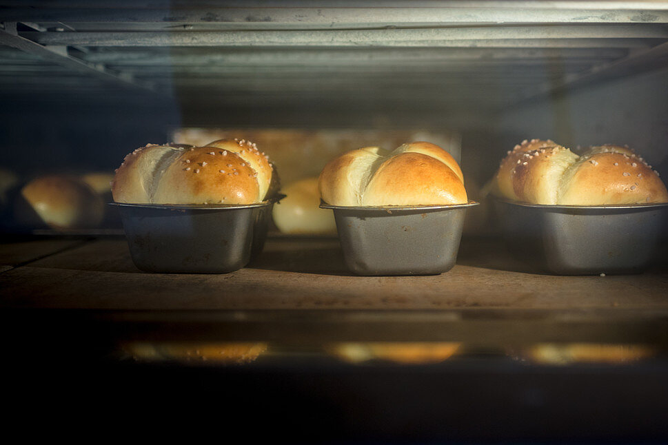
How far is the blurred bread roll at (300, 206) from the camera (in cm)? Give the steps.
Edge pixels: (271, 212), (333, 212)
Actual span ~ 5.3 cm
Apparent span = 333 - 271 = 62 px
Focal length ~ 940 px
Distance = focal length * actual span / apparent span = 940 * 5.3 / 62 = 80.4 cm
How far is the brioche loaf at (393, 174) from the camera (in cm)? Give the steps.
Edge pixels: (319, 176), (463, 176)
Actual span ~ 10.1 cm
Apparent span = 463 - 319 = 144 px
Distance = focal length * actual span / apparent span = 940 * 10.1 / 144 = 65.9 cm
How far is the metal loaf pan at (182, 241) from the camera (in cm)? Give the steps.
Edge pixels: (112, 204), (271, 203)
Actual span ~ 11.1 cm
Apparent span = sqrt((271 - 112)**2 + (204 - 203)**2) = 159 px
Distance = focal length * actual span / apparent span = 940 * 11.1 / 159 = 65.6 cm
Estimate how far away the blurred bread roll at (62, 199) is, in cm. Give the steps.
Edge pixels: (22, 198), (102, 199)
Actual span ~ 7.0 cm
Apparent span = sqrt((102 - 22)**2 + (199 - 198)**2) = 80 px
Distance = focal length * actual span / apparent span = 940 * 7.0 / 80 = 82.2 cm
